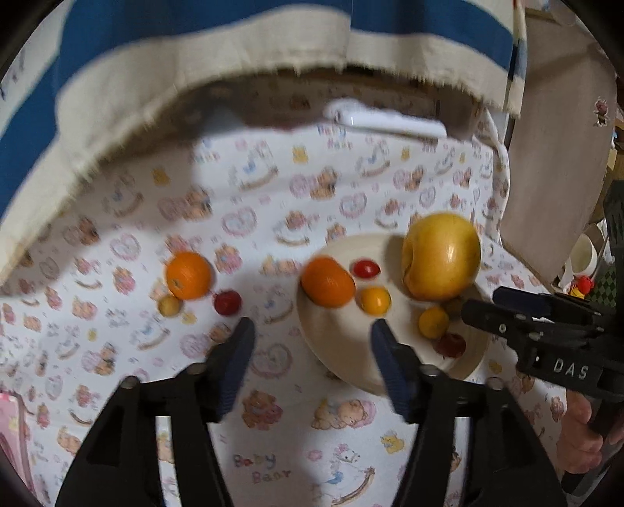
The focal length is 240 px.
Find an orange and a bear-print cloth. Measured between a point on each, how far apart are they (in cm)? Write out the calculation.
Orange: at (328, 284), depth: about 19.8 cm
Bear-print cloth: at (245, 201), depth: about 22.6 cm
Gap in the image plane: about 11.1 cm
Depth gap = 22.6 - 19.8 = 2.8 cm
Total distance = sqrt(gap in the image plane^2 + depth gap^2) = sqrt(11.1^2 + 2.8^2) = 11.4 cm
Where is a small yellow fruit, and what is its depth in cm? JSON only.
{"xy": [434, 321], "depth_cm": 18.3}
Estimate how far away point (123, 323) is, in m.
0.20
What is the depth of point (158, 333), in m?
0.19
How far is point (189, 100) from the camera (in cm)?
16.0
